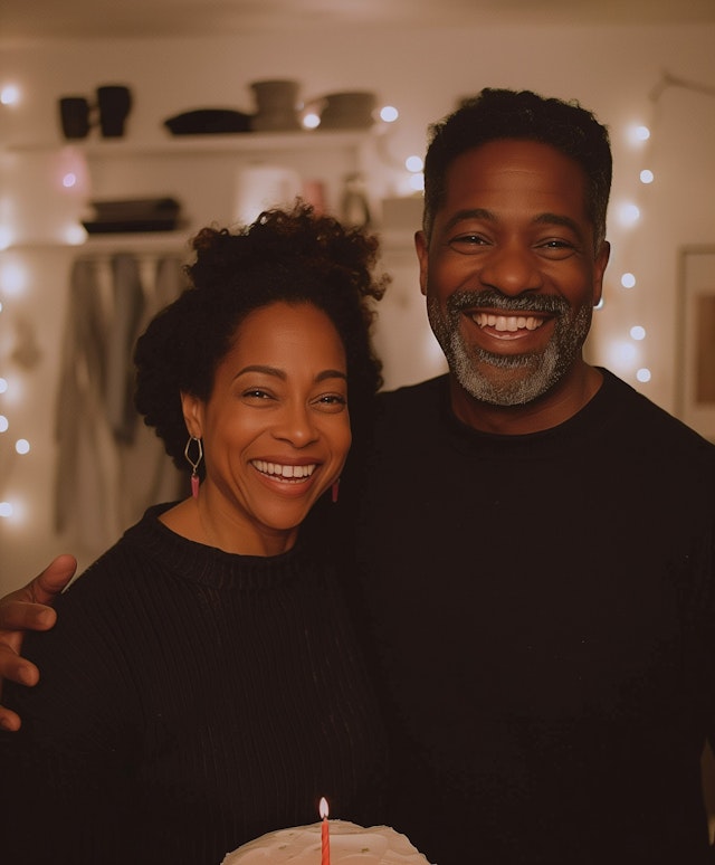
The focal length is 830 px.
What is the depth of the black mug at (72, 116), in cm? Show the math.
Opposite edges: (74, 96), (74, 141)
True size ≈ 20.2 cm
Size in the image = 141 - 96 = 45 px
Distance = focal length * true size / size in the image = 830 * 20.2 / 45 = 372.6 cm
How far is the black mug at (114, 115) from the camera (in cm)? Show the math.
Opposite edges: (114, 84), (114, 139)
True size ≈ 24.6 cm
Size in the image = 139 - 84 = 55 px
Distance = focal length * true size / size in the image = 830 * 24.6 / 55 = 371.2 cm
